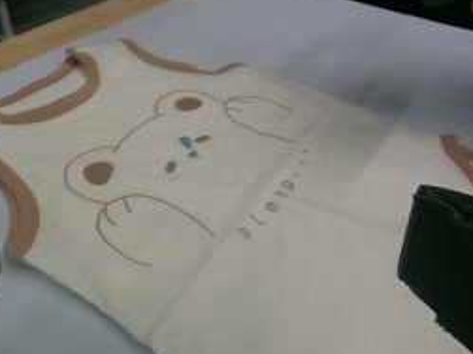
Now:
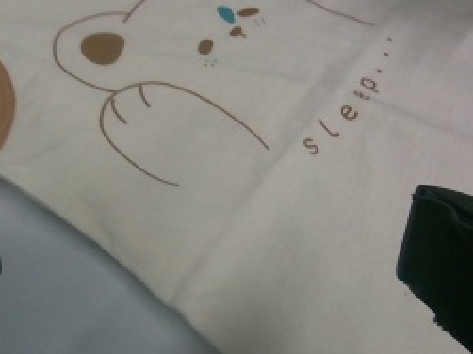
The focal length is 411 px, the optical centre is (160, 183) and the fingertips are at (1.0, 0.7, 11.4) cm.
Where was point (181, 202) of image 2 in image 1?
[152, 275]
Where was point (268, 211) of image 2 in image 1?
[212, 278]
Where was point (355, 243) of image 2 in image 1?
[273, 297]
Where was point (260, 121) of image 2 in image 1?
[208, 217]
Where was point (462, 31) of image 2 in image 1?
[360, 141]
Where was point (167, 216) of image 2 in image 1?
[142, 285]
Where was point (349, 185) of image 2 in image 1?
[270, 258]
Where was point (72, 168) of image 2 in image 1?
[78, 257]
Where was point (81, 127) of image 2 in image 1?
[84, 229]
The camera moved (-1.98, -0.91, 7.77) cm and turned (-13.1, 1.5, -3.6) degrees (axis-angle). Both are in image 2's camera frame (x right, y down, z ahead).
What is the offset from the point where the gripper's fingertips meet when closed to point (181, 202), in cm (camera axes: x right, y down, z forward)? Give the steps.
Same point in image 1: (152, 275)
Lens distortion: small
Corrected for the turn = (152, 275) rotated by (13.1, -1.5, 3.6) degrees = (139, 179)
Shift in x = 139 - 181 = -42 px
Pixels from centre = 139 - 160 = -21 px
Depth = (focal length * move right - pixels from centre * move ahead) / shift = (411 * (-1.98) - (-21) * 7.77) / (-42) = (-813.78 - (-163.17)) / (-42) = -650.61 / (-42) = 15.5 cm
Right of the camera = (x - centre x) * depth / focal length = (181 - 160) * 15.5 / 411 = 0.8 cm
Down from the camera = (y - centre y) * depth / focal length = (202 - 183) * 15.5 / 411 = 0.7 cm
From the fingertips = (right, down, depth) - fingertips = (0.8, 0.7, 15.5) - (1.0, 0.7, 11.4) = (-0.2, 0.0, 4.1) cm
Between the fingers? no
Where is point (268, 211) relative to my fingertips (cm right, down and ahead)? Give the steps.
Same point in image 1: (212, 278)
Lens distortion: small
Corrected for the turn = (212, 278) rotated by (13.1, -1.5, 3.6) degrees = (197, 185)
Shift in x = 197 - 268 = -71 px
Pixels from centre = 197 - 160 = 37 px
Depth = (focal length * move right - pixels from centre * move ahead) / shift = (411 * (-1.98) - 37 * 7.77) / (-71) = (-813.78 - 287.49) / (-71) = -1101.27 / (-71) = 15.5 cm
Right of the camera = (x - centre x) * depth / focal length = (268 - 160) * 15.5 / 411 = 4.1 cm
Down from the camera = (y - centre y) * depth / focal length = (211 - 183) * 15.5 / 411 = 1.1 cm
From the fingertips = (right, down, depth) - fingertips = (4.1, 1.1, 15.5) - (1.0, 0.7, 11.4) = (3.1, 0.4, 4.1) cm
Between the fingers? no
